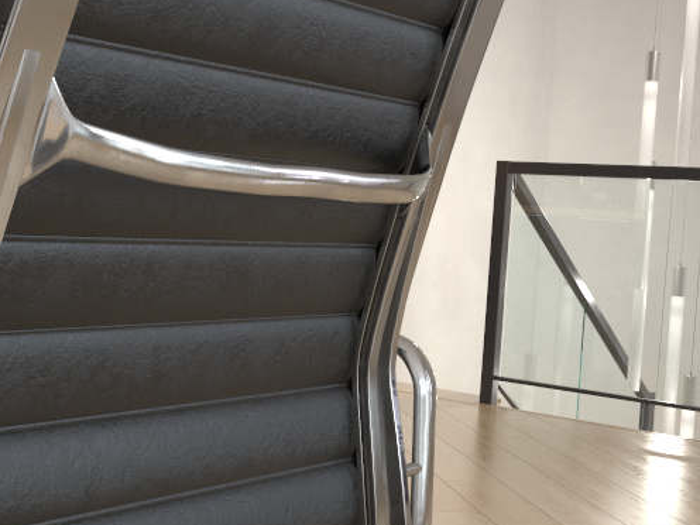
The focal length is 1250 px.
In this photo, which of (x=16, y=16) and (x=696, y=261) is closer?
(x=16, y=16)

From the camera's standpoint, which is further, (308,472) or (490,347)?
(490,347)

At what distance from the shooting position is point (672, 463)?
4.27 m

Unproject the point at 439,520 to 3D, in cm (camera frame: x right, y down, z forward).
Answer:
(22, 65, 321)

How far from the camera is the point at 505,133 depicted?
24.0 feet

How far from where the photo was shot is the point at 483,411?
16.6 ft

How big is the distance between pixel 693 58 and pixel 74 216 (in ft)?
18.2

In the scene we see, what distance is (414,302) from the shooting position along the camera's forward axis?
21.7ft

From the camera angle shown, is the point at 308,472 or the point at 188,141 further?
the point at 308,472

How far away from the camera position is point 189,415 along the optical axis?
0.85m

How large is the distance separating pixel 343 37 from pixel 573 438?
3921mm

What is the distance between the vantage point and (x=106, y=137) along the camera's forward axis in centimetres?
65

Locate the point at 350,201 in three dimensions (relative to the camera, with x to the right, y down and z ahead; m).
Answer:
(0.00, -0.04, 0.82)

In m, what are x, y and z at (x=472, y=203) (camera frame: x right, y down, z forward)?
(0.67, -0.33, 7.04)

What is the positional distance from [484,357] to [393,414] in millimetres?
4292

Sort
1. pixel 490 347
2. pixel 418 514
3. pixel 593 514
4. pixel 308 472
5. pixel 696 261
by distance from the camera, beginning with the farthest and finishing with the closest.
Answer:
1. pixel 490 347
2. pixel 696 261
3. pixel 593 514
4. pixel 418 514
5. pixel 308 472

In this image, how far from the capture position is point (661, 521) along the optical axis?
3.41m

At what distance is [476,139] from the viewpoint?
7.02m

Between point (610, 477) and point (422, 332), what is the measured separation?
9.21ft

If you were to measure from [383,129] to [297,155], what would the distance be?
0.10 m

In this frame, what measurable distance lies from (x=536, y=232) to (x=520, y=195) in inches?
6.6

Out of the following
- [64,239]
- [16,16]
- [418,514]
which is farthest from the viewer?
[418,514]

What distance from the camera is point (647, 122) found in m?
6.02
